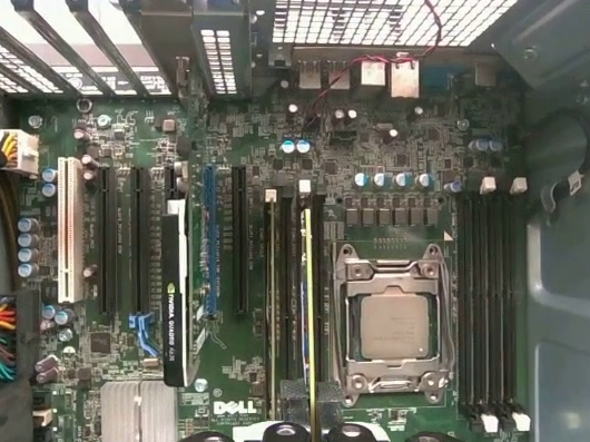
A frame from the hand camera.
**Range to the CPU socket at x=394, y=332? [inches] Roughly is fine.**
Approximately 11 inches.

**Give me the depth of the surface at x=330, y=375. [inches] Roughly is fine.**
Approximately 11 inches.

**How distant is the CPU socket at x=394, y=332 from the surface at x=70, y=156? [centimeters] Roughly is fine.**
Approximately 23 centimeters.

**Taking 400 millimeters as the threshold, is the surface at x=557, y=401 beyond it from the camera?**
No.

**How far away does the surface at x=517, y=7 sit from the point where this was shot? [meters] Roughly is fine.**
Approximately 0.21 meters.

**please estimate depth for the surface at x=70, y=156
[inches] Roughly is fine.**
Approximately 11 inches.

